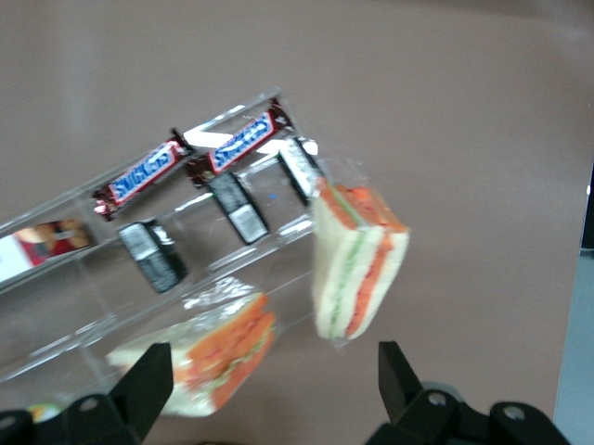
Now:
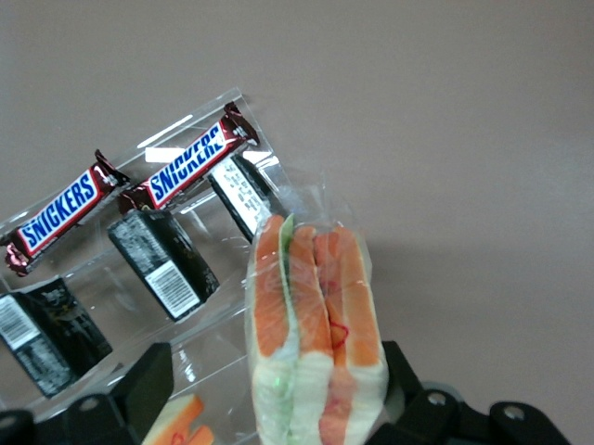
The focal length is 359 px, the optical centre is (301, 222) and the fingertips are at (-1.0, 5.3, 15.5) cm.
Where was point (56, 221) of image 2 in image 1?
[138, 179]
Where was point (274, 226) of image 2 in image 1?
[324, 182]
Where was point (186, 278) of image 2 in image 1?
[258, 216]
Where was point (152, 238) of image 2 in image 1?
[236, 189]
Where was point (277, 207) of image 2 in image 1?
[321, 172]
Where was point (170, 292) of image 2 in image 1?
[247, 225]
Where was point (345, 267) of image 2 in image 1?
[376, 201]
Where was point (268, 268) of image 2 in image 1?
[332, 200]
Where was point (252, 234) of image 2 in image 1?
[304, 188]
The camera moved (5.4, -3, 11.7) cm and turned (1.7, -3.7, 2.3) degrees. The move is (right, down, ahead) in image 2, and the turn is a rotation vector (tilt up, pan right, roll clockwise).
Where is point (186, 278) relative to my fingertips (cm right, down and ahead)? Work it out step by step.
Same point in image 1: (258, 216)
Lens distortion: small
Without the rotation = (258, 216) rotated by (-1.7, 3.7, -2.3) degrees = (281, 228)
Parallax in x = 281 − 186 = 95 px
Pixels from centre = 281 − 301 = -20 px
Depth = (focal length × move right − pixels from centre × move ahead) / parallax = (359 × 5.4 − (-20) × 11.7) / 95 = (1938.6 − (-234)) / 95 = 2172.6 / 95 = 22.9 cm
Right of the camera = (x − centre x) × depth / focal length = (186 − 301) × 22.9 / 359 = -7.3 cm
Down from the camera = (y − centre y) × depth / focal length = (278 − 222) × 22.9 / 359 = 3.6 cm
From the fingertips = (right, down, depth) − fingertips = (-7.3, 3.6, 22.9) − (-1.0, 5.3, 15.5) = (-6.3, -1.7, 7.4) cm
If I closed now, would that point be between the fingertips? no
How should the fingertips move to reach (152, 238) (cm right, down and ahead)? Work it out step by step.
Same point in image 1: (236, 189)
Lens distortion: small
Without the rotation = (236, 189) rotated by (-1.7, 3.7, -2.3) degrees = (259, 202)
Parallax in x = 259 − 152 = 107 px
Pixels from centre = 259 − 301 = -42 px
Depth = (focal length × move right − pixels from centre × move ahead) / parallax = (359 × 5.4 − (-42) × 11.7) / 107 = (1938.6 − (-491.4)) / 107 = 2430 / 107 = 22.7 cm
Right of the camera = (x − centre x) × depth / focal length = (152 − 301) × 22.7 / 359 = -9.4 cm
Down from the camera = (y − centre y) × depth / focal length = (238 − 222) × 22.7 / 359 = 1.0 cm
From the fingertips = (right, down, depth) − fingertips = (-9.4, 1.0, 22.7) − (-1.0, 5.3, 15.5) = (-8.4, -4.3, 7.2) cm
If I closed now, would that point be between the fingertips? no
